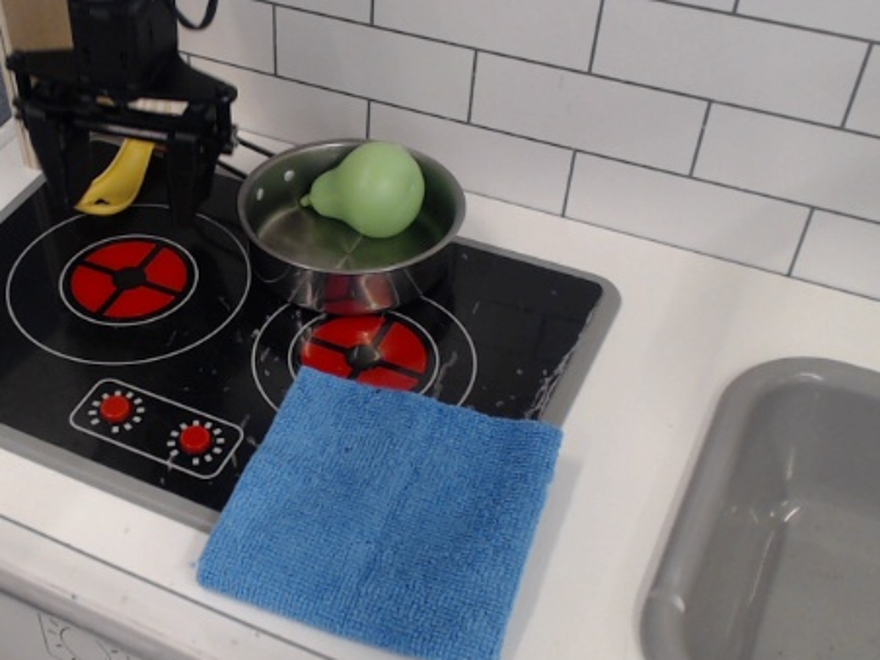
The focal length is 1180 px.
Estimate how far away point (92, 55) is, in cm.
47.8
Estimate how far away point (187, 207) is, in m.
0.515
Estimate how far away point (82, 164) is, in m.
0.543
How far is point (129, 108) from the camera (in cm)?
50.8
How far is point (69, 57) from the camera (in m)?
0.504
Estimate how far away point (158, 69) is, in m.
0.496
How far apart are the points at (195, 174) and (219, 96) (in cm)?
3.6
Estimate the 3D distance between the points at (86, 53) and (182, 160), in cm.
5.7
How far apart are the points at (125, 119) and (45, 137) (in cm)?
3.7
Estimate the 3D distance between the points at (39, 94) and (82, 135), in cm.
3.4
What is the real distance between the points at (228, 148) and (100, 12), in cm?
7.6
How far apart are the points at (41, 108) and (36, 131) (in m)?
0.012
